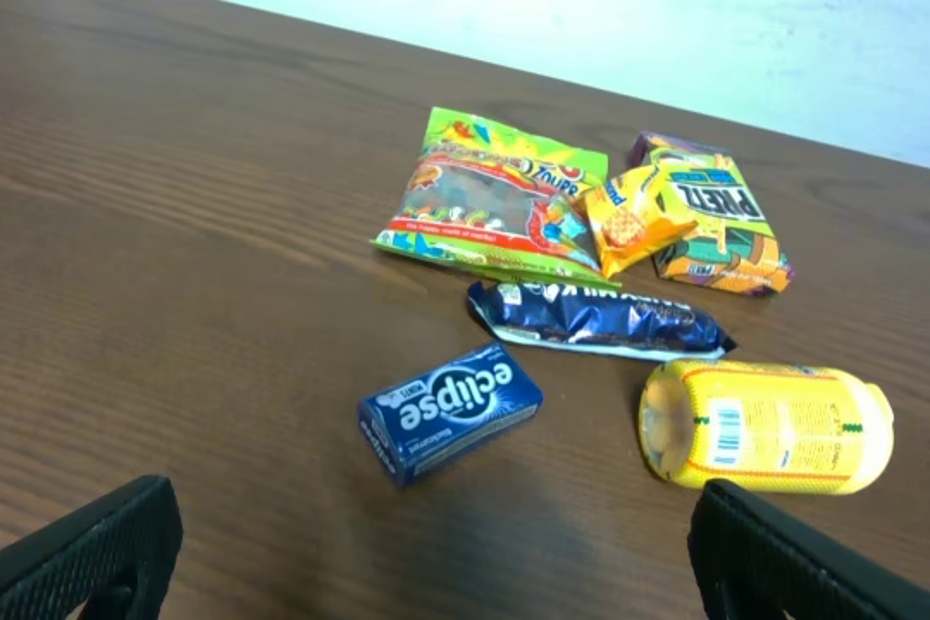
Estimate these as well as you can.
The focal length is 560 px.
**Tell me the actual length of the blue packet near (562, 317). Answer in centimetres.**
14.5

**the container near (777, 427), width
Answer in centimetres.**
5.5

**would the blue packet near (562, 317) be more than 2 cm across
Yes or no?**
Yes

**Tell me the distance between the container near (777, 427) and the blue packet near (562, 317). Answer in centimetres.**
11.1

